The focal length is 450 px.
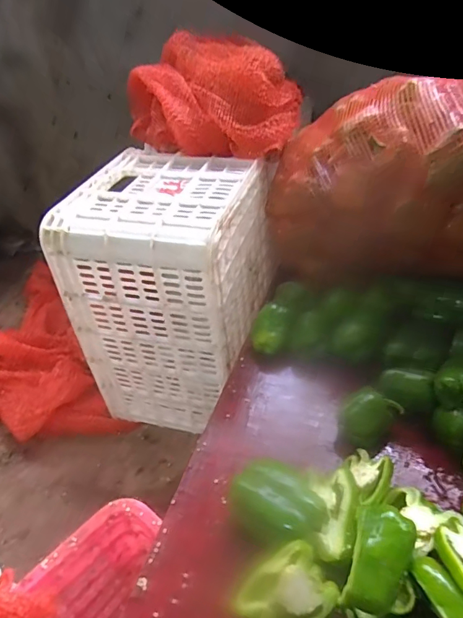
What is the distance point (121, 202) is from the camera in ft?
2.421

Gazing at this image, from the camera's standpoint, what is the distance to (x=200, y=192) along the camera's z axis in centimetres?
75.7

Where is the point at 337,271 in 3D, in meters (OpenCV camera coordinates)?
(0.182, -0.064, 0.765)

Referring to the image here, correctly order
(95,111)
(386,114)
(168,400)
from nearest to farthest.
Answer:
(386,114) < (168,400) < (95,111)

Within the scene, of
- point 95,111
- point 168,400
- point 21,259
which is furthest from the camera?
point 21,259

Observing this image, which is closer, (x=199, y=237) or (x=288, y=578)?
(x=288, y=578)

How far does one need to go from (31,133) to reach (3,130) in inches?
8.09

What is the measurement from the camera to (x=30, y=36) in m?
1.262

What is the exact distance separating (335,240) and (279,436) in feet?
1.078

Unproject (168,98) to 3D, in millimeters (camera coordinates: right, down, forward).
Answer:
(-123, -408, 863)

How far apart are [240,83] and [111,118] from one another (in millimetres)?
715

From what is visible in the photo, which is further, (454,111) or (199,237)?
(199,237)

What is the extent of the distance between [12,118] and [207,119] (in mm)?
1105

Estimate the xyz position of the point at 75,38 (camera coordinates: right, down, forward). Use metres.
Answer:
(-0.440, -0.763, 1.260)

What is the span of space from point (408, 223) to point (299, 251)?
0.214 metres

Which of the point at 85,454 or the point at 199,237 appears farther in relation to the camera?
the point at 85,454

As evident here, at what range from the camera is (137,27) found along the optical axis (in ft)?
4.084

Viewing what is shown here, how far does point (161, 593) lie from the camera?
0.491 meters

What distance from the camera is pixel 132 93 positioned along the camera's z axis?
94.0cm

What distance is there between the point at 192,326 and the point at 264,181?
0.327 meters

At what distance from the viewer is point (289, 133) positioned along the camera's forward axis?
0.832 metres

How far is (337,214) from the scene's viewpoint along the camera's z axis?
71.0 cm

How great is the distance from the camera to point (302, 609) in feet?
1.410
